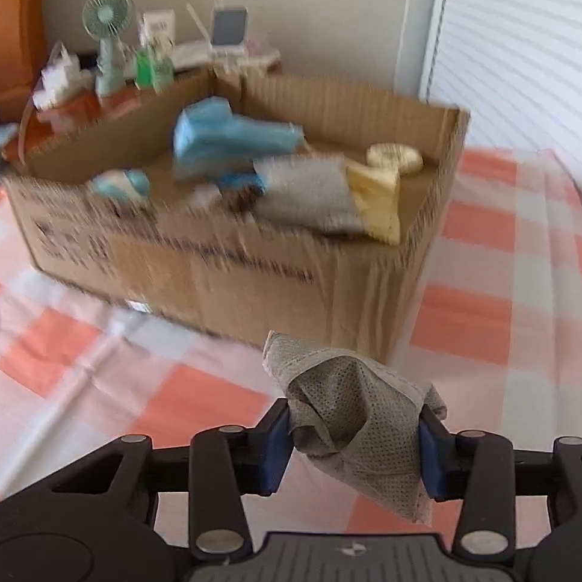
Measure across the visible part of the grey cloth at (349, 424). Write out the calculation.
Physical size ~ 3.9 cm
Endpoints: (328, 474), (377, 362)
Size in pixels = sqrt((377 - 328)**2 + (474 - 362)**2) = 122 px
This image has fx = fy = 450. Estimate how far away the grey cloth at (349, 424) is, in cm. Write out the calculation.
Depth = focal length * physical size / size in pixels = 450 * 3.9 / 122 = 14.4 cm
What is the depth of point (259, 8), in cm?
80.2
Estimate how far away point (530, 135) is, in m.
0.529
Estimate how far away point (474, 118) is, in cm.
69.9
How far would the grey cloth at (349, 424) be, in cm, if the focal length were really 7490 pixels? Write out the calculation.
Depth = focal length * physical size / size in pixels = 7490 * 3.9 / 122 = 239.4 cm
